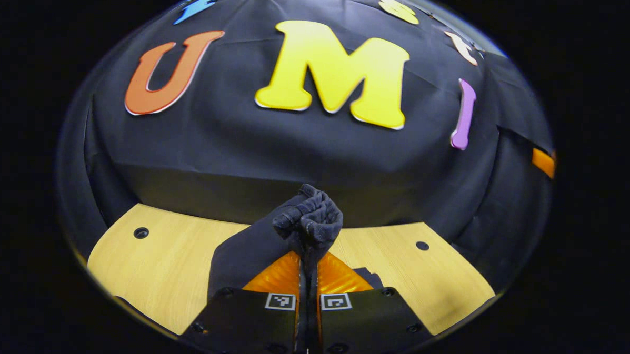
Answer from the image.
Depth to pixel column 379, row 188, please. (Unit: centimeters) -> 40.3 cm
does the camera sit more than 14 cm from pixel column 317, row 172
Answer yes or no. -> yes
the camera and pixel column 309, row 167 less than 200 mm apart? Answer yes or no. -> no
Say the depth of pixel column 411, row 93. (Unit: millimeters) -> 312 mm
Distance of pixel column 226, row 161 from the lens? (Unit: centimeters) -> 31.2 cm
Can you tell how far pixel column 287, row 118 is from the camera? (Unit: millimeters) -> 301 mm
